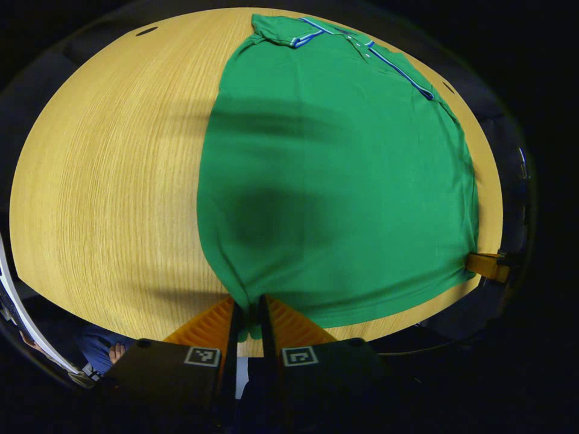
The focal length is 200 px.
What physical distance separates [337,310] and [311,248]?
0.227 ft

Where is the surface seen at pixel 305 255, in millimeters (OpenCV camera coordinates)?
(12, 32, 141)

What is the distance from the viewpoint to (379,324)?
161mm

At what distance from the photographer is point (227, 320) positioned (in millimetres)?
97

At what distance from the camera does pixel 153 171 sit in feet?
0.390

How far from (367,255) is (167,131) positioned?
20.5 centimetres

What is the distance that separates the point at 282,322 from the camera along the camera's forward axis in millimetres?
99

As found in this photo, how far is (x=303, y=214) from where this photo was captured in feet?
0.465

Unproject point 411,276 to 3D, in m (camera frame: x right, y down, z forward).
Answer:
(0.133, 0.068, 0.166)

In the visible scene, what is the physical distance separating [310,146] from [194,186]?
96mm

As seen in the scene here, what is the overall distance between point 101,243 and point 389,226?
0.258 metres

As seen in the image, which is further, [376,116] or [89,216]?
[376,116]

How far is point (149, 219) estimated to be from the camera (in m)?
0.118

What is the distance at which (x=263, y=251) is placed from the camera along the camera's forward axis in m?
0.134

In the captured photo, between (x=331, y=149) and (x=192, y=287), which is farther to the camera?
(x=331, y=149)

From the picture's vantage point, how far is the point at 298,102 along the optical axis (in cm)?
14.3

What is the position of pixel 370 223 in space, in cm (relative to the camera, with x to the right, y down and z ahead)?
(6.9, 0.6, 15.5)

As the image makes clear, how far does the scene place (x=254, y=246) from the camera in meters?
0.133

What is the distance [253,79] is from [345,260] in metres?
0.201

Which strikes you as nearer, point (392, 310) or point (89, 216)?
point (89, 216)

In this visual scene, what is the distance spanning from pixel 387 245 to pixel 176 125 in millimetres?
217
